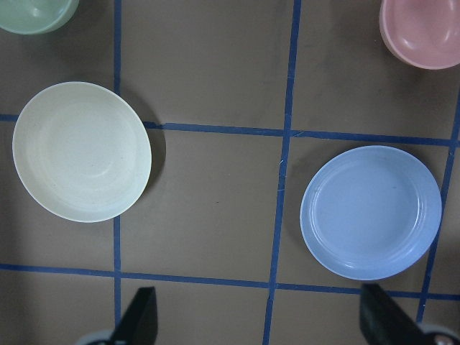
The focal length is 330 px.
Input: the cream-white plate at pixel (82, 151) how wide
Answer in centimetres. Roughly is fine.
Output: Approximately 20 cm
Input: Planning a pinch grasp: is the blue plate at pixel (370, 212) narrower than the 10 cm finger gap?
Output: No
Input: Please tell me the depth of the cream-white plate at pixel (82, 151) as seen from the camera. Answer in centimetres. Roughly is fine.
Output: Approximately 49 cm
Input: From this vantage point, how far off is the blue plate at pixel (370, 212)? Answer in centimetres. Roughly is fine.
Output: Approximately 50 cm
